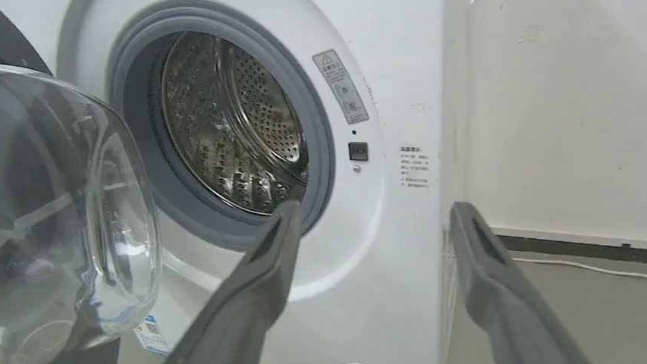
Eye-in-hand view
[request] Measure how far the spot at pixel (550, 236) and the spot at pixel (153, 10) are from each other. (Unit: cm) Format: JSON
[reply] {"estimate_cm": 93}
[request] Tell me which of the spot at pixel (153, 10) and the spot at pixel (506, 228) is more distant from the lens. Format: JSON
[reply] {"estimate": "spot at pixel (506, 228)"}
[request] Let me know the depth of the spot at pixel (388, 213). (Unit: cm) Format: JSON
[reply] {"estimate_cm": 41}
[request] What's the depth to the spot at pixel (362, 266) (cm)? Format: JSON
[reply] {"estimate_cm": 46}
[request] Determine whether the spot at pixel (550, 236) or the spot at pixel (408, 309) is closer to the camera. Format: JSON
[reply] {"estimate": "spot at pixel (408, 309)"}
[request] How far away does the spot at pixel (491, 58) sit from the point where this was shot (cm)? Format: JSON
[reply] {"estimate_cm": 77}
